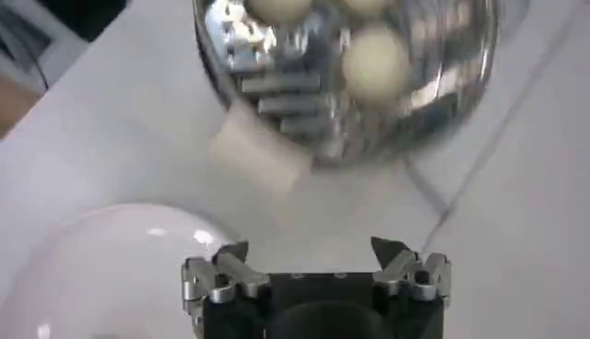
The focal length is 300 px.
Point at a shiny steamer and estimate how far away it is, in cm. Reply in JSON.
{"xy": [359, 110], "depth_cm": 33.2}
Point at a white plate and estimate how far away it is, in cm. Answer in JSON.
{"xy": [101, 249], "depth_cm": 39.8}
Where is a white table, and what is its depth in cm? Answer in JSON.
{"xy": [111, 137], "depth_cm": 41.2}
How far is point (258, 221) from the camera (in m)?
0.454
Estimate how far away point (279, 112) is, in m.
0.315
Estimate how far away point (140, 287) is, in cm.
41.1
